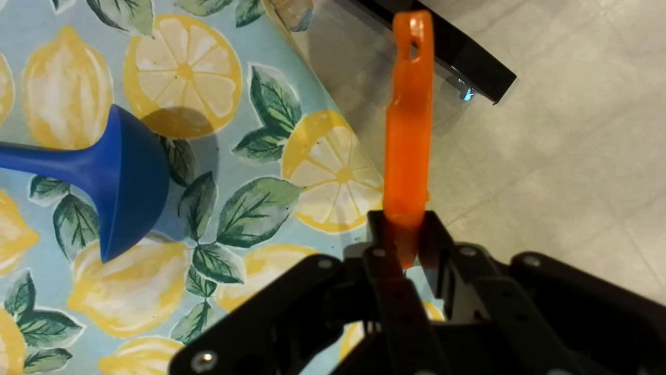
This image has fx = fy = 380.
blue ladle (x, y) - 136,183
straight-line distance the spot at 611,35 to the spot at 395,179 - 109.3 centimeters
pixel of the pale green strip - Can't see any pale green strip
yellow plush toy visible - No
